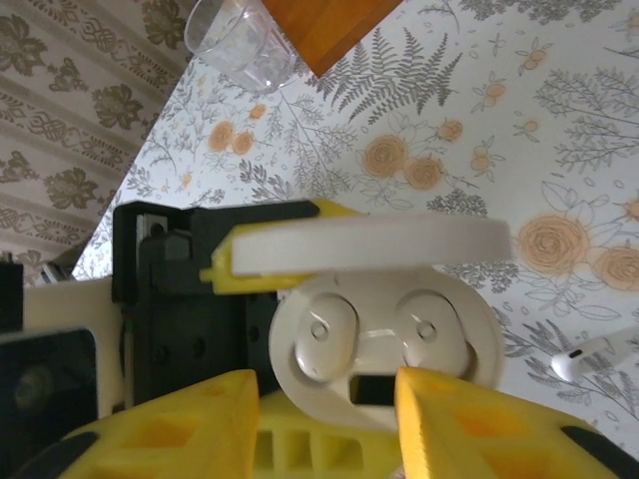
1. Say the move that gets the fingers lined up with the orange sheet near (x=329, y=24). I need it in centimeters.
0.9 cm to the right and 10.3 cm up
2. How far must the arm move sideways so the gripper is aligned with the loose earbud in centimeters?
14.1 cm to the right
3. What's the approach distance from the fingertips to the loose earbud in centimeters?
roughly 10.0 cm
4. How far must the end effector move forward until its tips are level with the orange sheet in centimeters?
roughly 37.6 cm
